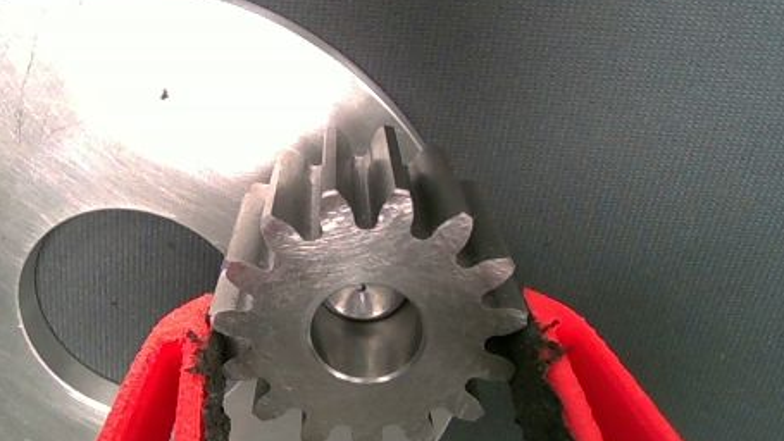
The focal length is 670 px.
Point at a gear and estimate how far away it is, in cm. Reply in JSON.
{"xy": [328, 276], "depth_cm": 8.1}
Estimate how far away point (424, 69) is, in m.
0.117
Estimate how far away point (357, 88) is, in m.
0.111
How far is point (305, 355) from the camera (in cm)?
8.6
